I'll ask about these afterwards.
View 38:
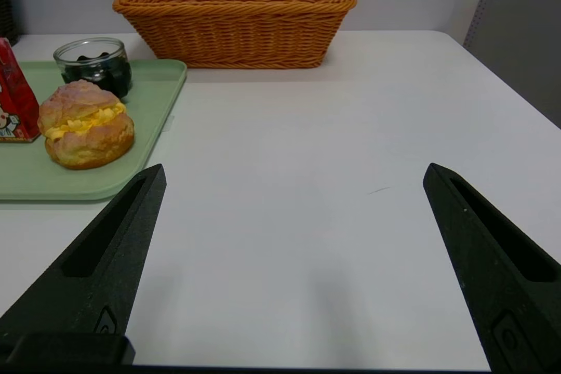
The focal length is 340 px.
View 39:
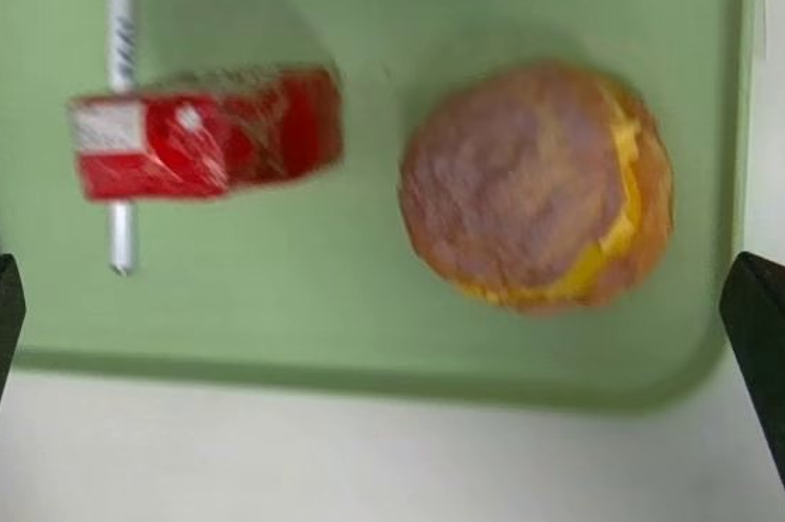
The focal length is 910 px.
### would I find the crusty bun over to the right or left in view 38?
Left

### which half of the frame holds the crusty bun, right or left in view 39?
Right

